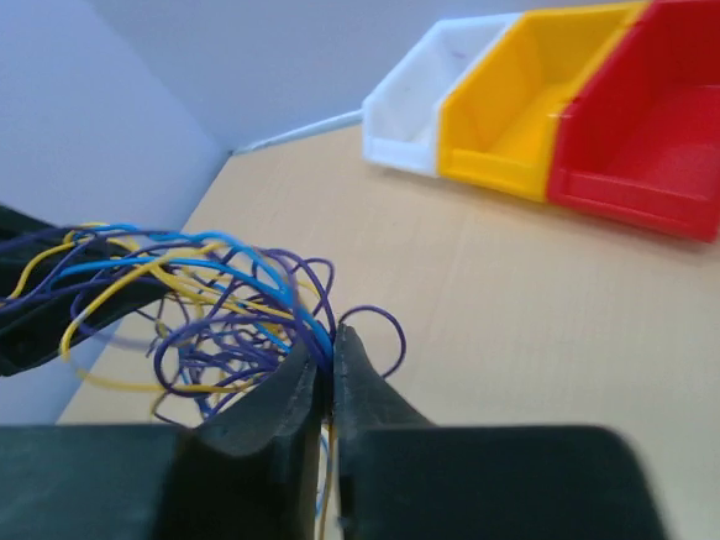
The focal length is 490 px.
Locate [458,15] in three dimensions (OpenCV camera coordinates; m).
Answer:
(0.111, -0.286, 0.551)

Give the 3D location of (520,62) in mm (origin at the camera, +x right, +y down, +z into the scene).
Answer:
(158, -205, 485)

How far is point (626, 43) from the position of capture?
376mm

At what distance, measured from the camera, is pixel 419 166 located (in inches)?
19.43

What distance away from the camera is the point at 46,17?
67.6 centimetres

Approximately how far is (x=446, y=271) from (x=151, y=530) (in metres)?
0.416

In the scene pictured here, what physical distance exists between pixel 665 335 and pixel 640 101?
0.683ft

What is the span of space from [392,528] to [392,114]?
22.26 inches

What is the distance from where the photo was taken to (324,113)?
2.483 ft

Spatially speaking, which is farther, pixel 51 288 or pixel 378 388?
pixel 51 288

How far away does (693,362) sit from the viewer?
294mm

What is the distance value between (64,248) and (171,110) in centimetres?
70.4

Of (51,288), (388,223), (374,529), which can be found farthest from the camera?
(388,223)

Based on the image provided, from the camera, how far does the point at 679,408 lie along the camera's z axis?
283mm

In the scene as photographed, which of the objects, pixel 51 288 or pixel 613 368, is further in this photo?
pixel 613 368

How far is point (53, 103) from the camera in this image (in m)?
0.683

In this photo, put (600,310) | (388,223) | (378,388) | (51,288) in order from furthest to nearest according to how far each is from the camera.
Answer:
(388,223) → (600,310) → (51,288) → (378,388)

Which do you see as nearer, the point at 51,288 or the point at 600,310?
the point at 51,288

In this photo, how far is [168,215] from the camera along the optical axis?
0.827 m

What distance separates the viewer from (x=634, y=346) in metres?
0.316

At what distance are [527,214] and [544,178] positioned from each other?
50mm

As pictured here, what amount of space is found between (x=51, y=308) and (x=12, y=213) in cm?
4.5

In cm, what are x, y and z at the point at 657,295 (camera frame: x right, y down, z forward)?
(20.0, 1.8, 32.9)
